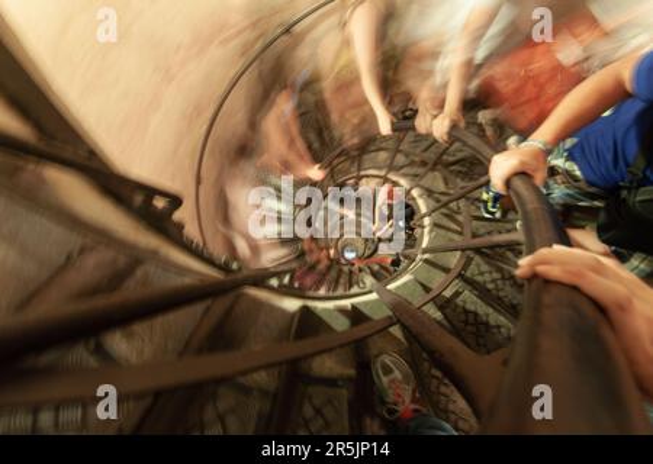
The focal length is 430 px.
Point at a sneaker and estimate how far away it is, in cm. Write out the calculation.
Position in the image: (393, 386)
Edge pixels: (385, 354), (402, 416)
Span in the image = sqrt((402 - 385)**2 + (416 - 354)**2) = 64 px
Actual span ~ 25.0 cm
Distance from the camera = focal length * actual span / span in the image = 430 * 25.0 / 64 = 168.0 cm
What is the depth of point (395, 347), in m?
1.799
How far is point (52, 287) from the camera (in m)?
1.027
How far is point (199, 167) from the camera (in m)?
1.900
